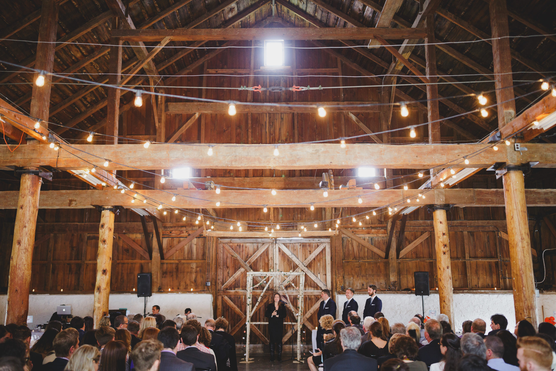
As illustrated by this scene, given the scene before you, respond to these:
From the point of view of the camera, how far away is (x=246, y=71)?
1324cm

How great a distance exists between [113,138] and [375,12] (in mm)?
7164

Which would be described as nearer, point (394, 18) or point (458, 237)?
point (394, 18)

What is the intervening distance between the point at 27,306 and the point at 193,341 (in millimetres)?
3671

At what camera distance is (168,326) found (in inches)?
166

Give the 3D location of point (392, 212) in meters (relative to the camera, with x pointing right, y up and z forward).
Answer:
(3.28, -0.76, 11.90)

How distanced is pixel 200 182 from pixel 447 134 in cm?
787

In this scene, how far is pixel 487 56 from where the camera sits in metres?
9.91

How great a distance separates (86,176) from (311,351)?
7884 millimetres

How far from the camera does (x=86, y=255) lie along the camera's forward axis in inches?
523

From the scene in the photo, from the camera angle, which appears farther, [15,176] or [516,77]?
[15,176]

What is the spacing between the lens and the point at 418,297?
41.8 ft

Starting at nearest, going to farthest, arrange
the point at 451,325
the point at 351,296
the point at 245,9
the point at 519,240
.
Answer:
the point at 519,240 < the point at 451,325 < the point at 351,296 < the point at 245,9

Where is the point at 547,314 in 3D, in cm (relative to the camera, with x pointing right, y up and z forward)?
(812, -389, 1248)

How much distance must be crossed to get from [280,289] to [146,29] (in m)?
8.19

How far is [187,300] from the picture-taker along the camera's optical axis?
12.8 meters

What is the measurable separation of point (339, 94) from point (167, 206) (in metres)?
6.66

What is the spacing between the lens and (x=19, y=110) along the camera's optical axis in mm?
10594

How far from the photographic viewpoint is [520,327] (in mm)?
4996

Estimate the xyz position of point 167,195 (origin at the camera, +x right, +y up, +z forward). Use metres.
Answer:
(-2.55, -0.24, 9.54)

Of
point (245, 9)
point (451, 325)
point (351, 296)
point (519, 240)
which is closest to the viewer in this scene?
point (519, 240)

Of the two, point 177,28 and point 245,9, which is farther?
point 245,9

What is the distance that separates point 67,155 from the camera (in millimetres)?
6906
